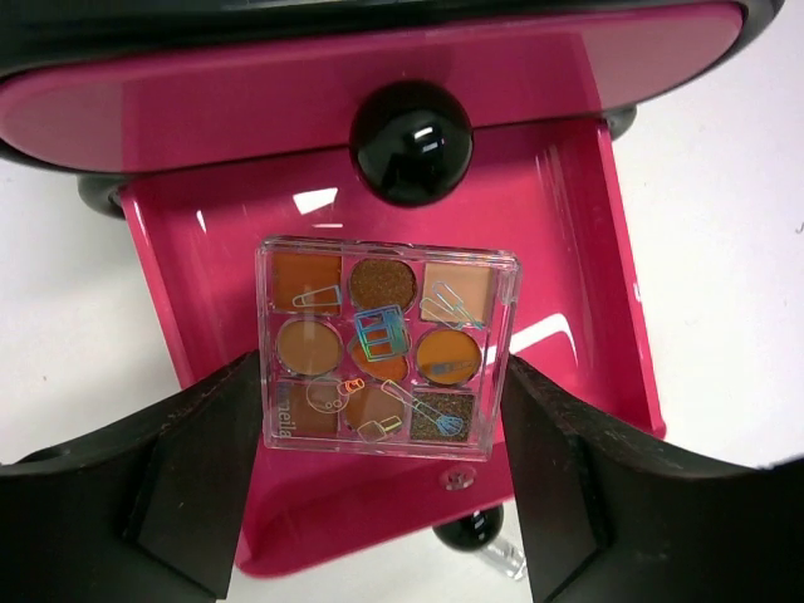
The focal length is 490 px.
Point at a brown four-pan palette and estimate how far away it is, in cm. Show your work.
Position in the image: (383, 336)
Endpoints: (261, 340), (506, 356)
Apparent size = sqrt((506 - 261)**2 + (356 - 340)**2) = 246 px
Real size ~ 6.3 cm
Depth = focal length * real size / apparent size = 490 * 6.3 / 246 = 12.5 cm
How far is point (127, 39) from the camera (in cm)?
8.3
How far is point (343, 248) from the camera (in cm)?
12.0
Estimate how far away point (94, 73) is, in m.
0.09
